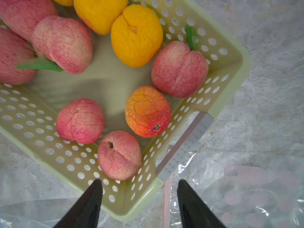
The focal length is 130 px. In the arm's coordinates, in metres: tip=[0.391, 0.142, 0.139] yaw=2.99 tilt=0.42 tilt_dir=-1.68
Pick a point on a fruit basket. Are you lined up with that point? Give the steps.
Fruit basket: pixel (25, 122)
Spot straight below the gripper: (142, 148)
Error right in the picture ~ -0.145 m
Error up in the picture ~ 0.036 m
Picture right, in the arm's axes = (cos(yaw), sin(yaw)) = (cos(2.99), sin(2.99)) = (-0.989, 0.151)
Picture up, in the arm's axes = (-sin(yaw), cos(yaw)) = (-0.151, -0.989)
Move = error right * picture right + error up * picture up = -0.145 * (-0.989, 0.151) + 0.036 * (-0.151, -0.989) = (0.138, -0.057) m
New position = tip + move = (0.391, 0.142) + (0.138, -0.057) = (0.529, 0.085) m
Distance to move = sqrt(0.138**2 + (-0.057)**2) = 0.149 m
Lined up (within 0.02 m)? 0.149 >= 0.02, so no
